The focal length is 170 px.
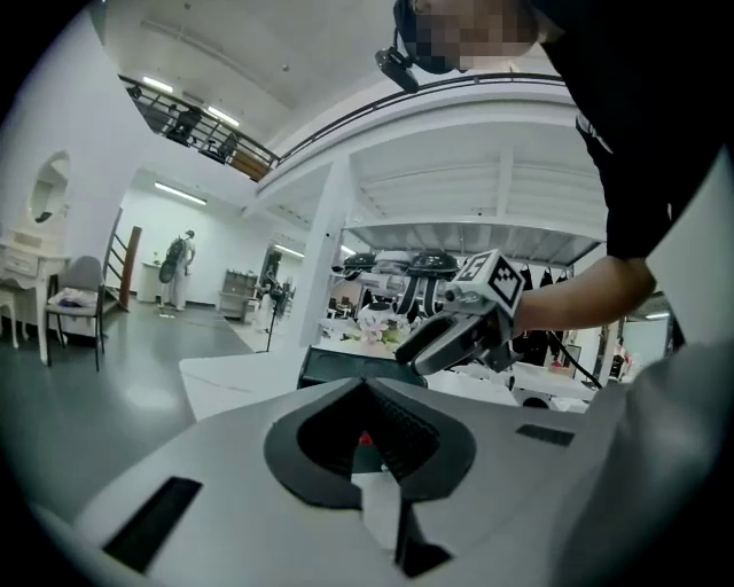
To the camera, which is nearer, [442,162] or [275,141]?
[442,162]

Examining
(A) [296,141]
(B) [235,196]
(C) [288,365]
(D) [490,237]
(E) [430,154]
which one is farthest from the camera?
(A) [296,141]

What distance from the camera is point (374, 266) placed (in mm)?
1224

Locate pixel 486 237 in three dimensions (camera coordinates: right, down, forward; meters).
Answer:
(0.786, -0.352, 0.959)

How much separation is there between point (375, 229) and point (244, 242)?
3810 millimetres

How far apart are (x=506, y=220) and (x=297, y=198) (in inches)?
120.98

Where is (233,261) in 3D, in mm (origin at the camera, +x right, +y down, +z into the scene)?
(-3142, -727, 3533)

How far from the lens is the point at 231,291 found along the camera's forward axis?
3.63 metres

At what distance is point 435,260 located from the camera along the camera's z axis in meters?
1.00

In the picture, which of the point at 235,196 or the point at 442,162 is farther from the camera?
the point at 235,196

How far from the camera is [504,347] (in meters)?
0.18

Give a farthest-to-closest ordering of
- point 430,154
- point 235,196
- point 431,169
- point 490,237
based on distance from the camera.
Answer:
point 235,196 → point 431,169 → point 430,154 → point 490,237

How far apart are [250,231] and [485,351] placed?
484.5 cm

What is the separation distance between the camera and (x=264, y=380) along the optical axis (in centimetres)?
32.3

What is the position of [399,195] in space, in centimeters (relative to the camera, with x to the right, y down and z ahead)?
(53.4, -150.0, 244.8)

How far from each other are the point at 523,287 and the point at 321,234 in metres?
1.51

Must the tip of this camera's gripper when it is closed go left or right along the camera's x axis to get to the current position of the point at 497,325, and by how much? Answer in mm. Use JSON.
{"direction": "right", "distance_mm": 147}

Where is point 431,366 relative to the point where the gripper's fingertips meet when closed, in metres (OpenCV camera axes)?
(0.063, 0.025, 0.059)

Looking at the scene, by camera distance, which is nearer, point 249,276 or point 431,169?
point 431,169

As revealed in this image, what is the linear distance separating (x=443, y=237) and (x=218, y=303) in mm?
4649

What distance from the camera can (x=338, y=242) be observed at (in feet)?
5.01

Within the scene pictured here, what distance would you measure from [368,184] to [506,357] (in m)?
2.74

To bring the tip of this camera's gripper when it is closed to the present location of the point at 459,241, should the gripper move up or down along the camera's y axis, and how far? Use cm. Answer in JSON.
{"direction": "up", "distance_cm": 43.1}

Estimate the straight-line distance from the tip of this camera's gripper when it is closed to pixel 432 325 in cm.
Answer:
15.7

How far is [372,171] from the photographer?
1910 millimetres

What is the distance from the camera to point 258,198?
3.02 metres

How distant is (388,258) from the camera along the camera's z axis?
3.844 ft
